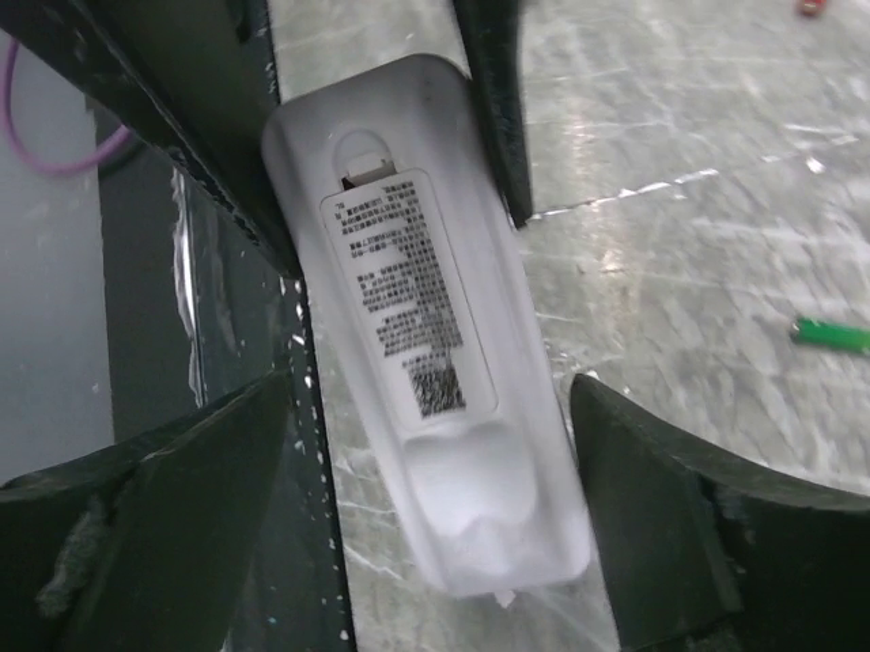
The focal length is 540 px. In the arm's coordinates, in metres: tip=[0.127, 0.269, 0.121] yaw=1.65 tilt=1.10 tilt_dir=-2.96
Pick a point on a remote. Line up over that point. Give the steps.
Remote: at (423, 328)
Where the gripper would land: (425, 389)
Offset right in the picture ≈ 0.008 m
Offset up in the picture ≈ 0.010 m
Picture right, in the arm's axes = (cos(yaw), sin(yaw)) = (cos(1.65), sin(1.65)) = (-0.079, 0.997)
Picture up, in the arm's axes = (-sin(yaw), cos(yaw)) = (-0.997, -0.079)
Move = offset right · picture right + offset up · picture up = 0.008 · (-0.079, 0.997) + 0.010 · (-0.997, -0.079) = (-0.011, 0.007) m
Goal = tip + move = (0.127, 0.269) + (-0.011, 0.007) = (0.116, 0.276) m
Distance to move = √((-0.011)² + 0.007²) = 0.013 m
Lined up before moving (within 0.02 m)? 0.013 < 0.02, so yes
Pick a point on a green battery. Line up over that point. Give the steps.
Green battery: at (832, 333)
Where the gripper would land: (425, 389)
Offset right in the picture ≈ 0.152 m
Offset up in the picture ≈ 0.030 m
Picture right, in the arm's axes = (cos(yaw), sin(yaw)) = (cos(1.65), sin(1.65)) = (-0.079, 0.997)
Picture up, in the arm's axes = (-sin(yaw), cos(yaw)) = (-0.997, -0.079)
Move = offset right · picture right + offset up · picture up = 0.152 · (-0.079, 0.997) + 0.030 · (-0.997, -0.079) = (-0.042, 0.149) m
Goal = tip + move = (0.127, 0.269) + (-0.042, 0.149) = (0.085, 0.418) m
Distance to move = √((-0.042)² + 0.149²) = 0.155 m
Lined up before moving (within 0.02 m)? 0.155 ≥ 0.02, so no
